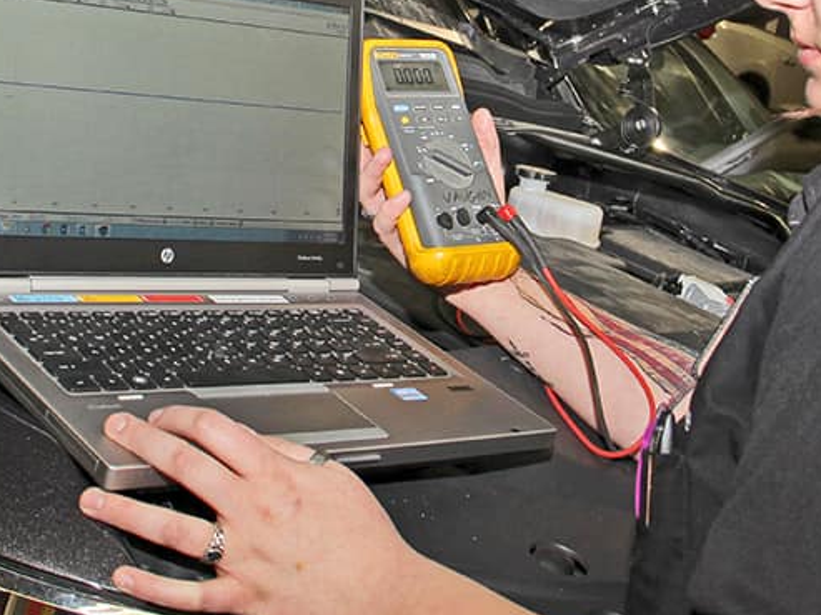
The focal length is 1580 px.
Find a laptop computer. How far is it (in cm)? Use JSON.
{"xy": [174, 205], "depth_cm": 103.9}
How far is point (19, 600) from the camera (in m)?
0.70
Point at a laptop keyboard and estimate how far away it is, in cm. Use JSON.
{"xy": [208, 347], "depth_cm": 93.6}
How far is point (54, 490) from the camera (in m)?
0.75
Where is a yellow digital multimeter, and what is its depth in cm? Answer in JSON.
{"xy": [430, 162], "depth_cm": 112.9}
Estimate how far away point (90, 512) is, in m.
0.74
